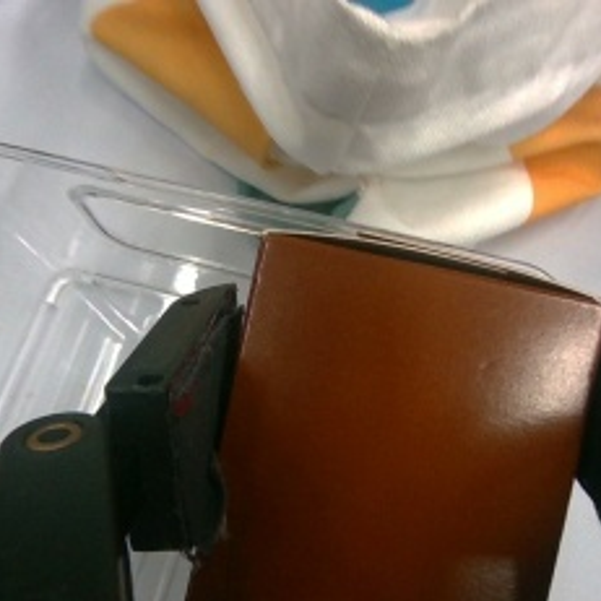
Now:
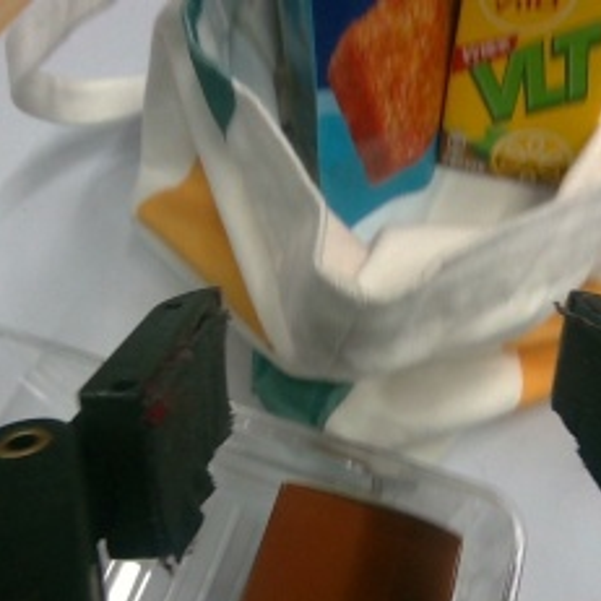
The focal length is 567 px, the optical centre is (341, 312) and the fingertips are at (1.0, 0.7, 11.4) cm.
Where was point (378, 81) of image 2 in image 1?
out of view
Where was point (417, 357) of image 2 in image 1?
[437, 147]
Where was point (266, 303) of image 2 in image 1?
[265, 95]
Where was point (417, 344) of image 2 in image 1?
[438, 129]
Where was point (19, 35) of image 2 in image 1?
out of view
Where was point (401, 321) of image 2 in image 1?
[429, 83]
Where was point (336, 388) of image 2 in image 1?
[342, 203]
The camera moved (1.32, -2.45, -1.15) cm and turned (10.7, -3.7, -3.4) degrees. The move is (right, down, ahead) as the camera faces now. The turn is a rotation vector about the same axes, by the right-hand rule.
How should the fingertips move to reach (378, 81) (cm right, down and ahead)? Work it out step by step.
Match in image 1: out of view, so can't triangulate
Estimated depth: about 19.7 cm
Right of the camera = (x - centre x) * depth / focal length = (378 - 341) * 19.7 / 567 = 1.3 cm
Down from the camera = (y - centre y) * depth / focal length = (81 - 312) * 19.7 / 567 = -8.0 cm
Offset = (right, down, depth) - fingertips = (1.3, -8.0, 19.7) - (1.0, 0.7, 11.4) = (0.3, -8.7, 8.3) cm
If I closed now, would that point be between the fingertips? no
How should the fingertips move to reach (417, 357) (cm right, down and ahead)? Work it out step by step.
Match in image 1: (437, 147)
Lens distortion: small
Without the rotation = (437, 147) rotated by (-10.7, 3.7, 3.4) degrees = (478, 263)
Parallax in y = 263 - 357 = -94 px
Pixels from centre = 263 - 312 = -49 px
Depth = (focal length * move down - pixels from centre * move ahead) / parallax = (567 * (-2.45) - (-49) * (-1.15)) / (-94) = (-1389.15 - 56.35) / (-94) = -1445.5 / (-94) = 15.4 cm
Right of the camera = (x - centre x) * depth / focal length = (417 - 341) * 15.4 / 567 = 2.1 cm
Down from the camera = (y - centre y) * depth / focal length = (357 - 312) * 15.4 / 567 = 1.2 cm
Offset = (right, down, depth) - fingertips = (2.1, 1.2, 15.4) - (1.0, 0.7, 11.4) = (1.1, 0.5, 4.0) cm
If I closed now, would that point be between the fingertips? no
